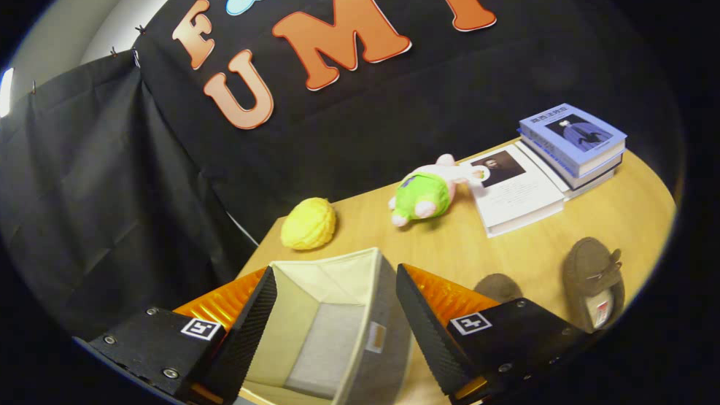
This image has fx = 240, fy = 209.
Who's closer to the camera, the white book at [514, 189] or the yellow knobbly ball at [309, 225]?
Looks like the white book.
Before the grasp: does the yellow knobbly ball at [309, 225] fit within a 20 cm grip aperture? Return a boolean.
true
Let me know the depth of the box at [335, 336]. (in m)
That's 0.305 m.
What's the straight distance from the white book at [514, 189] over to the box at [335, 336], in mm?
Around 451 mm.
